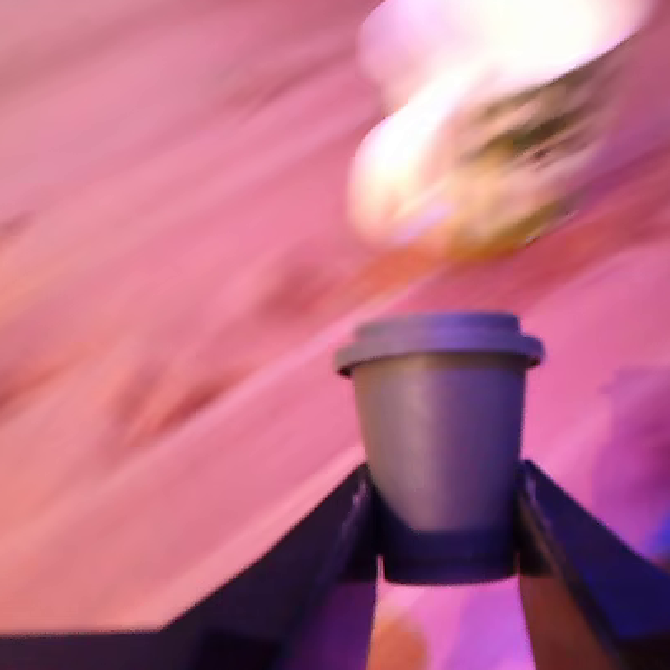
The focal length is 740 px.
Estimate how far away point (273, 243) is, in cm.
31.2
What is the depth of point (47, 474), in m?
0.249
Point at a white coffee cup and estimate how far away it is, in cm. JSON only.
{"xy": [500, 83], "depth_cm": 23.8}
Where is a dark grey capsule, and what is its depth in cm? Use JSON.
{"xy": [441, 433], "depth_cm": 10.7}
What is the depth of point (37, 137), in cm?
36.8
